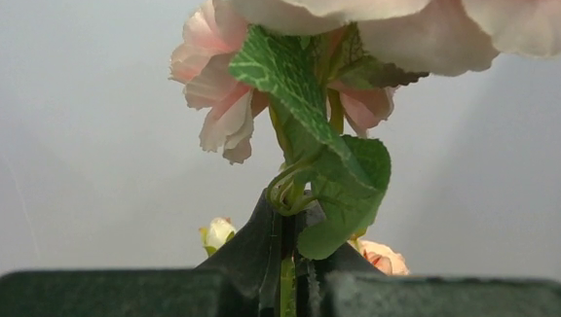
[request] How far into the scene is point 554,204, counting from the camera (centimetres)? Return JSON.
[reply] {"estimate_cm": 67.3}
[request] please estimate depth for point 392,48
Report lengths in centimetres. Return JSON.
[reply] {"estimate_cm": 7.0}
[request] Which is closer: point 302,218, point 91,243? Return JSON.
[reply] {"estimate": "point 302,218"}
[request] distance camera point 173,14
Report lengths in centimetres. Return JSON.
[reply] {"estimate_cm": 67.4}
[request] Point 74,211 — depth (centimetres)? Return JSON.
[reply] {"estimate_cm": 77.8}
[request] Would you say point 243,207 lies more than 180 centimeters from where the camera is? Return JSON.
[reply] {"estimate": false}
